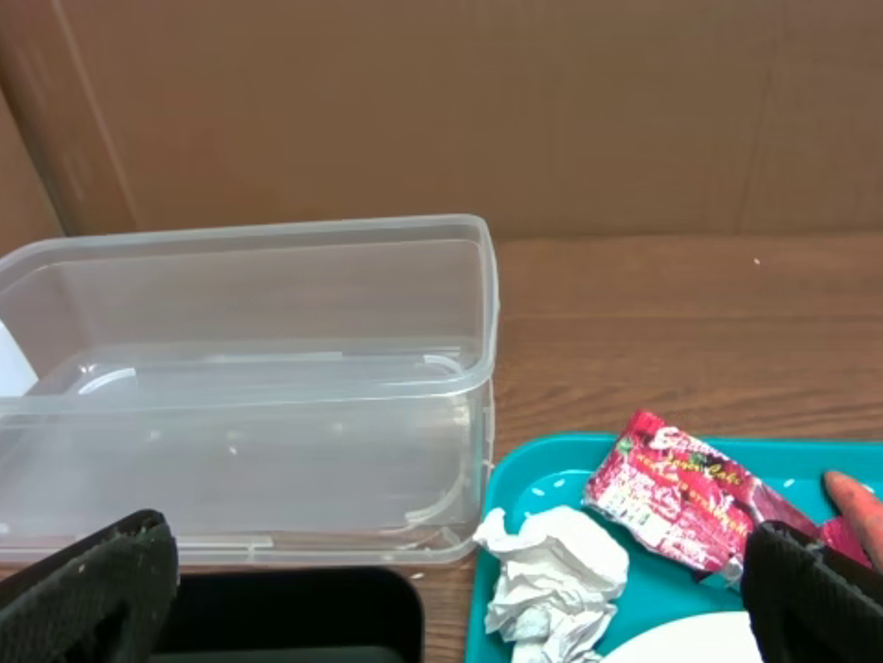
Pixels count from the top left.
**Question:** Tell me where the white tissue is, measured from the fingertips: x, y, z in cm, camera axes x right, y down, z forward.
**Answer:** (4.3, 6.0, 15.0)

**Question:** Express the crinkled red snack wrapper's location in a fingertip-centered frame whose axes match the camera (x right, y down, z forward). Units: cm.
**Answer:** (10.3, 4.1, 19.6)

